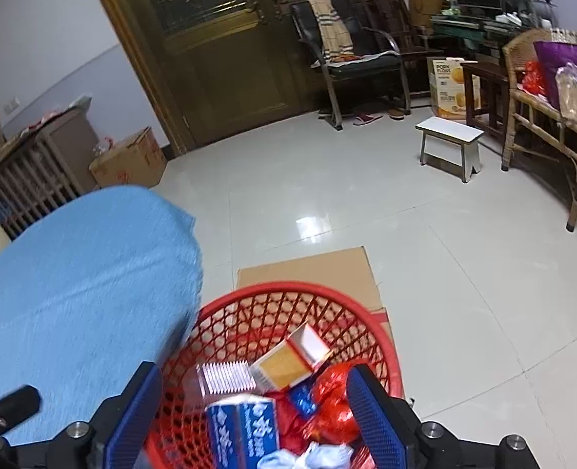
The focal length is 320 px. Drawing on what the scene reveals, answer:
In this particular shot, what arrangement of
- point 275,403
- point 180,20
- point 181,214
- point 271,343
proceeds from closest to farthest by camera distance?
point 275,403 < point 271,343 < point 181,214 < point 180,20

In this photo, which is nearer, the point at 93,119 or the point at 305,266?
the point at 305,266

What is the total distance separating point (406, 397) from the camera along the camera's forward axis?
69.3cm

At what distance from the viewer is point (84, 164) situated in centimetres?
197.4

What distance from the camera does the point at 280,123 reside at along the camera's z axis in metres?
2.487

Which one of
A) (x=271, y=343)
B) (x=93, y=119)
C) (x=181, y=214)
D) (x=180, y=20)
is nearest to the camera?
(x=271, y=343)

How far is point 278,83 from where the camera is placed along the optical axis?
2398 millimetres

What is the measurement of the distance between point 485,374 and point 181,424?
779 mm

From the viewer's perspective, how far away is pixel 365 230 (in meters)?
1.236

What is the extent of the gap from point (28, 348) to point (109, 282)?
0.152m

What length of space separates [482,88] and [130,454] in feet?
7.593

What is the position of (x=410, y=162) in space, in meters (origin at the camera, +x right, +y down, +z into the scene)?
(0.642, -0.391, 1.554)

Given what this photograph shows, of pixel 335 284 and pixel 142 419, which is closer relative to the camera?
pixel 142 419

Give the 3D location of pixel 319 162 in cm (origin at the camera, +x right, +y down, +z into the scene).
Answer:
(18.1, -41.2, 178.0)

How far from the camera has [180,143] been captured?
2.499 m

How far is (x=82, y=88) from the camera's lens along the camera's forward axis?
199.3 centimetres

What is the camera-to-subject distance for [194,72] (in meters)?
2.212

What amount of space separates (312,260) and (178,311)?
0.933 ft

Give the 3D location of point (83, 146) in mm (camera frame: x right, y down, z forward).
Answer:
(-1530, -740, 1996)

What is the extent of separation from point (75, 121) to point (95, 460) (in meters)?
2.640

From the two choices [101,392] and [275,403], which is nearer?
[101,392]

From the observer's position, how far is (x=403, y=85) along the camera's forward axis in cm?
194.3

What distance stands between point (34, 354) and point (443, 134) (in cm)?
158.0
